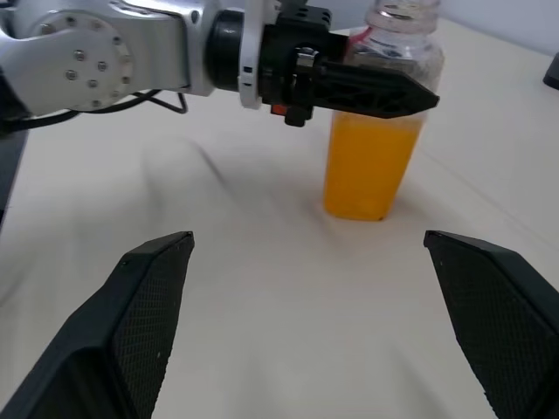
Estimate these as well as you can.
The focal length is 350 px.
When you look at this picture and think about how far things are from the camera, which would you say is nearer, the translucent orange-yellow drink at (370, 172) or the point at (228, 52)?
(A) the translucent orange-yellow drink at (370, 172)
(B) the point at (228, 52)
B
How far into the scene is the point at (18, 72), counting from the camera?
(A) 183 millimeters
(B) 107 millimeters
A
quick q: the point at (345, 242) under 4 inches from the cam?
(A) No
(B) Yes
A
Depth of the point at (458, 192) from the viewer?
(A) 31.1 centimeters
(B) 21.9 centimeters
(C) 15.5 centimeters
A
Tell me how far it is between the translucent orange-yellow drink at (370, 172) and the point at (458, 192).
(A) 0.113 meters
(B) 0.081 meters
A
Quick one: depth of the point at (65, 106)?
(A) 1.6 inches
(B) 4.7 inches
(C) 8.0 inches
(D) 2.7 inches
C
